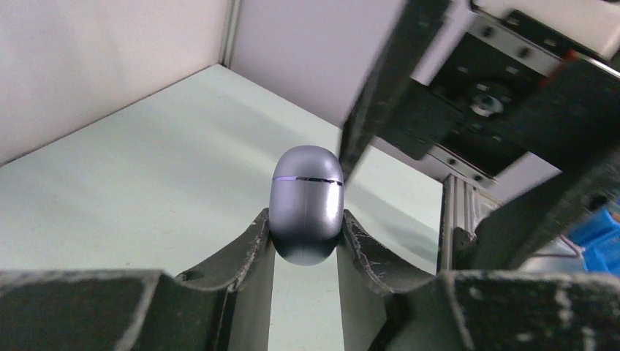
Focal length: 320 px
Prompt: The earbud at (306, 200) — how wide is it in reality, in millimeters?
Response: 27

